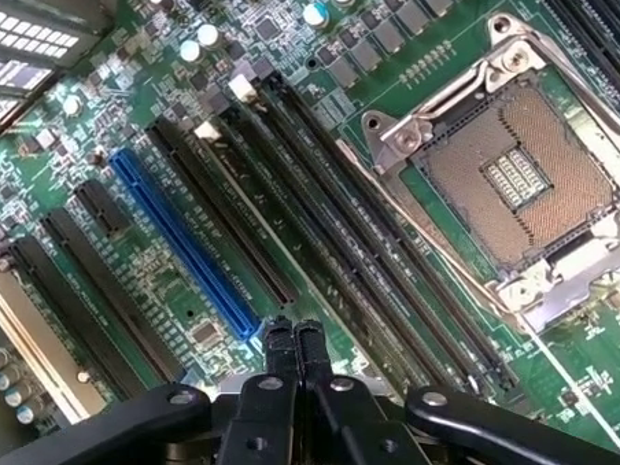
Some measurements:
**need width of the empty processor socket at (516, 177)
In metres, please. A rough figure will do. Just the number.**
0.05

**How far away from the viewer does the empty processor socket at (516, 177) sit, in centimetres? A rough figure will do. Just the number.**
20

